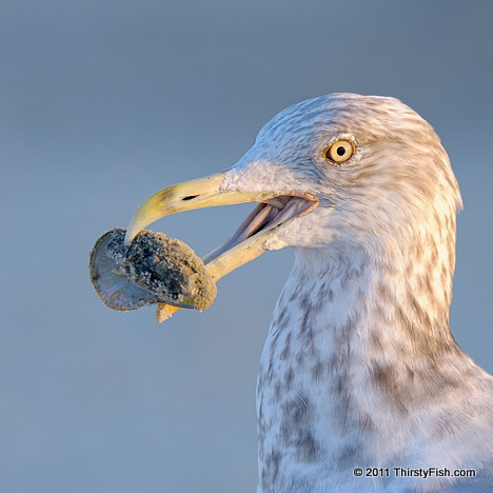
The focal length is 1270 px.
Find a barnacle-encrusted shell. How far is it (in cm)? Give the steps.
Location: (149, 272)
Opposite edges: (90, 260), (215, 284)
Apparent size = √((215 − 90)² + (284 − 260)²) = 127 px
Actual size ≈ 5.2 cm
Distance = focal length × actual size ÷ apparent size = 1270 × 5.2 ÷ 127 = 52.0 cm
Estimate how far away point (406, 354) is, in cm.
51.8
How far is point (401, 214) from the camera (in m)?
0.51
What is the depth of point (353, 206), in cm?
52.0
